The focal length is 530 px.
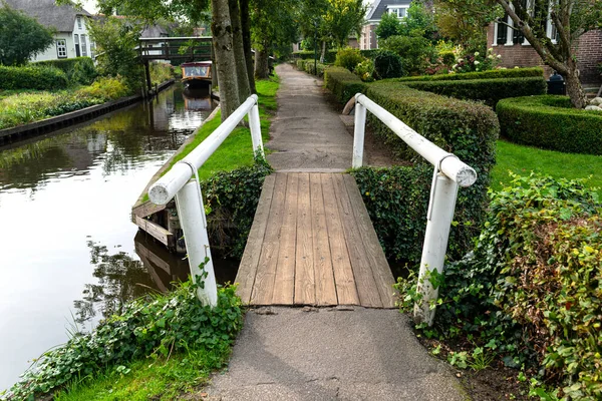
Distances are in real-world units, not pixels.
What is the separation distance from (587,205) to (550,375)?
121 cm

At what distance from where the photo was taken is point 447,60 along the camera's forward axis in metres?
24.1

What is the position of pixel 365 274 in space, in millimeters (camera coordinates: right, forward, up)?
(503, 4125, -574)

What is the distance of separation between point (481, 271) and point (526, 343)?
0.53 metres

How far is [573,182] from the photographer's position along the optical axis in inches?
136

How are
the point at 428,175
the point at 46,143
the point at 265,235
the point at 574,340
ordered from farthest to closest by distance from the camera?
1. the point at 46,143
2. the point at 428,175
3. the point at 265,235
4. the point at 574,340

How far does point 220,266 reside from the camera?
7.64 meters

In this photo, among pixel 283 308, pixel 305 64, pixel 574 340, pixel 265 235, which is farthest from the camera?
pixel 305 64

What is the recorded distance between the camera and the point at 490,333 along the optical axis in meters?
3.00

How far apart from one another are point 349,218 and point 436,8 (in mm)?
14163

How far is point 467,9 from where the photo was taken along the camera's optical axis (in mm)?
13602

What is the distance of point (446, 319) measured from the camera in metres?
3.25

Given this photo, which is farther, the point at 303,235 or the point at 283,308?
the point at 303,235

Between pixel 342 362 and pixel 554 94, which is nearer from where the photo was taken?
pixel 342 362

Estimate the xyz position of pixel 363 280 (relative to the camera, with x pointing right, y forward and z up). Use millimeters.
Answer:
(474, 4012, -603)

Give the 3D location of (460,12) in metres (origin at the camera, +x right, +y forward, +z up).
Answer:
(4.21, 14.04, 4.98)

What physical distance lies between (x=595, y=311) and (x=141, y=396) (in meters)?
2.17

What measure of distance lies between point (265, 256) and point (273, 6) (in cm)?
1645

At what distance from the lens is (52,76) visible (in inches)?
1296

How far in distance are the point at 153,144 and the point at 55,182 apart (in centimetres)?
548

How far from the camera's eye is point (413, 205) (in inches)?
281

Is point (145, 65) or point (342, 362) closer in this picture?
point (342, 362)

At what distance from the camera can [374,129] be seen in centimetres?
1140
